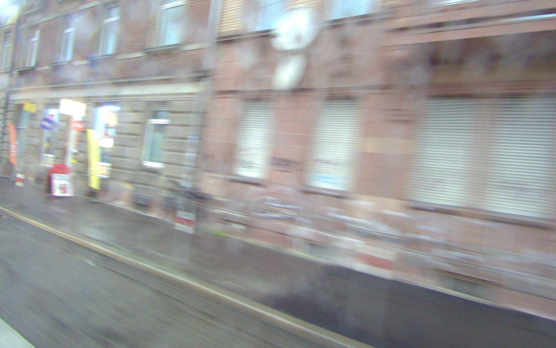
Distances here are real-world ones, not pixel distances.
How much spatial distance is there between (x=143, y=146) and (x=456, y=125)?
8.50 m

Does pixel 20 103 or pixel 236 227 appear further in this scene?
pixel 20 103

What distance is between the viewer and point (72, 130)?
12.1 meters

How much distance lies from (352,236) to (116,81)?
29.5 feet

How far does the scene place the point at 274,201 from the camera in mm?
7110

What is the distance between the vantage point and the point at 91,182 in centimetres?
995

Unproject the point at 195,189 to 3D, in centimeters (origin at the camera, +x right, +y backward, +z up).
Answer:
(-225, -834, -41)

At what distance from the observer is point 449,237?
17.9 feet

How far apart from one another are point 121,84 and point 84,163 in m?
3.20

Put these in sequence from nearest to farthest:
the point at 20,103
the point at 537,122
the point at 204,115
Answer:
the point at 537,122 → the point at 204,115 → the point at 20,103

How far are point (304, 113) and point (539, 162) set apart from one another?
422cm

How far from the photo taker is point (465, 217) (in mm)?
5356

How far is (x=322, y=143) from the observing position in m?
6.96

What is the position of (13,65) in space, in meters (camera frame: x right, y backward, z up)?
(-12.95, -14.95, 5.07)

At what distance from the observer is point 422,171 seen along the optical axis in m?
5.95

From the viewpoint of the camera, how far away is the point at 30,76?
13.9 meters

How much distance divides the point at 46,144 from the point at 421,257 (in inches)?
589

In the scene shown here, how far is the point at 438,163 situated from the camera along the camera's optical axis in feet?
19.2

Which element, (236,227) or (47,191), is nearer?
(236,227)

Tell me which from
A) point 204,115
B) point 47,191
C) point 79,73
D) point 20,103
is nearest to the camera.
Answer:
point 204,115

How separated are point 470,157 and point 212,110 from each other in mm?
5972

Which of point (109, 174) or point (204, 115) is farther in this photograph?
point (109, 174)

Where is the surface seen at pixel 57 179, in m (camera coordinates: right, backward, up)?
(-7.19, -9.92, -0.16)
